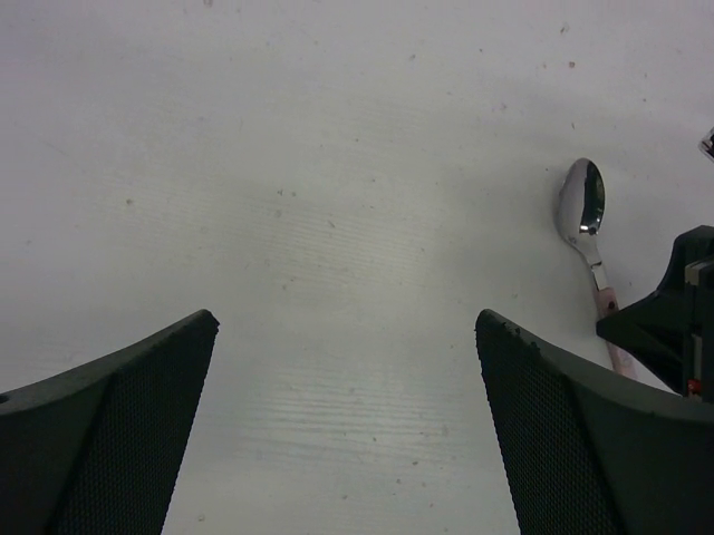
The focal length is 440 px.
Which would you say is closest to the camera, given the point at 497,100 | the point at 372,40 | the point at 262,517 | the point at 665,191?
the point at 262,517

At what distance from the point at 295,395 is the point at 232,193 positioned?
0.13 metres

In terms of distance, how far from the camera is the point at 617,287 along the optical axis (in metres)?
0.33

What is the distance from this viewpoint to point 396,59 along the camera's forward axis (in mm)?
292

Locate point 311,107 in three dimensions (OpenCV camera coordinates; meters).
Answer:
(-0.033, -0.104, 0.277)

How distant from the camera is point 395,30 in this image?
292 millimetres

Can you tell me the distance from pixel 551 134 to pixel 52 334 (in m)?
0.35

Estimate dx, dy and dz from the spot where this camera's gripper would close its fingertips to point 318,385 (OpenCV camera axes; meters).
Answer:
(-0.020, 0.047, 0.125)

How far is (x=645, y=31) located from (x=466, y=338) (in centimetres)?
28.8

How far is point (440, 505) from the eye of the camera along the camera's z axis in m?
0.29

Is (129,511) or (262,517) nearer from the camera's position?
(129,511)

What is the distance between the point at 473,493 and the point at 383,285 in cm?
15.7

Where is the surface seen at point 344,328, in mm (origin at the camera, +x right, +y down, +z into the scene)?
(-13, 37, 278)

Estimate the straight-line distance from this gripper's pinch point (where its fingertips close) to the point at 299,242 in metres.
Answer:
0.14

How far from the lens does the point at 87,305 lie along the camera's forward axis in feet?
0.79

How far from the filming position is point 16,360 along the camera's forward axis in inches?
9.16

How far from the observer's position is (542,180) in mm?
318

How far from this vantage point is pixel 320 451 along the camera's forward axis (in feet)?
0.89

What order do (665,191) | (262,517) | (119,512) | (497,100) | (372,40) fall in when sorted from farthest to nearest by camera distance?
(665,191) > (497,100) > (372,40) > (262,517) > (119,512)

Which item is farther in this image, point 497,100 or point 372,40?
point 497,100

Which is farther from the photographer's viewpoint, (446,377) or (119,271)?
(446,377)

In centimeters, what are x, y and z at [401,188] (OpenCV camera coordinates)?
(2.5, -5.5, 29.0)

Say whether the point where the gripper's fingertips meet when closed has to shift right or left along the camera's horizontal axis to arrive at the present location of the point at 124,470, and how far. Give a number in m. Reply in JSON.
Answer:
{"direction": "left", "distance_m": 0.047}

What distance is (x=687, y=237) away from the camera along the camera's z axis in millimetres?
224

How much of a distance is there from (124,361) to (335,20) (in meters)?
0.26

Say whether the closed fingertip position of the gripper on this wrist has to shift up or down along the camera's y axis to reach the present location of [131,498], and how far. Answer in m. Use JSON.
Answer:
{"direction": "down", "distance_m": 0.029}
